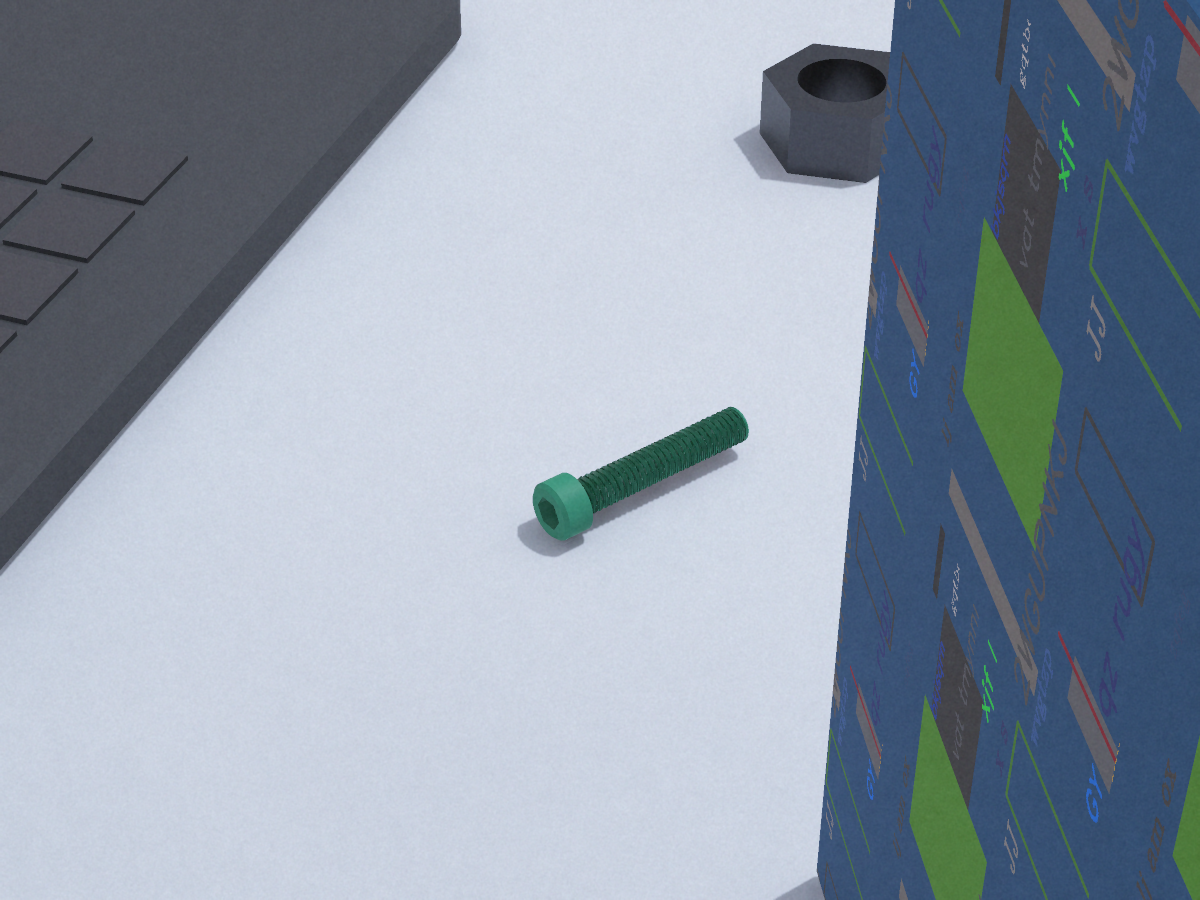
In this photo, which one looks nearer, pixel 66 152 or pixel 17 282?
pixel 17 282

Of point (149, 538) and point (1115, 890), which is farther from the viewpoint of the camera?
point (149, 538)

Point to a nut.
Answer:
(826, 111)

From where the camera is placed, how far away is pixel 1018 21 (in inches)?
7.35

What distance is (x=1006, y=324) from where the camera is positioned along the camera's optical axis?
0.197m

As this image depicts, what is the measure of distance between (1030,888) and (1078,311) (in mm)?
55

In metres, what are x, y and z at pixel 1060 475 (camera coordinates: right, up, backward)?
(0.036, -0.002, -0.186)

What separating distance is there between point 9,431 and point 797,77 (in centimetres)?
16.4

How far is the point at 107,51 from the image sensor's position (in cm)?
44.5

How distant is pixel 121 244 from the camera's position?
1.288ft

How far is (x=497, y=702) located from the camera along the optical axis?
0.324 m

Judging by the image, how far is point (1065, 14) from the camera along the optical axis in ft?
0.576

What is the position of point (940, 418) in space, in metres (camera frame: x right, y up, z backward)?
(0.032, 0.003, -0.221)

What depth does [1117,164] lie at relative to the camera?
167mm

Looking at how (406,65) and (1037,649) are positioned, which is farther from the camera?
(406,65)

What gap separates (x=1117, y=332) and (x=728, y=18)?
0.322m

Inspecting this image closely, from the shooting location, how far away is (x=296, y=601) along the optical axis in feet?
1.117

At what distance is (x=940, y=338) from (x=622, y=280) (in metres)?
0.191
